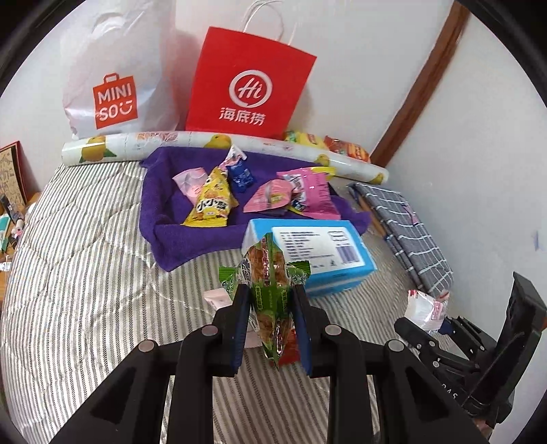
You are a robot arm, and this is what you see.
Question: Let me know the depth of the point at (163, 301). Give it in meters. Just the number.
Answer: 0.196

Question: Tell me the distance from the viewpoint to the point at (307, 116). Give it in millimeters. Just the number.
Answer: 537

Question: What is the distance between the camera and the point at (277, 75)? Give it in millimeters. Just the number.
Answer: 324

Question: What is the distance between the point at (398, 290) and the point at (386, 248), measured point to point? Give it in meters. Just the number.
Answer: 0.105

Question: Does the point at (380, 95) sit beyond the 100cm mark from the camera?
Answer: no

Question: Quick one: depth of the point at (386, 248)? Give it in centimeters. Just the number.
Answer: 39.6

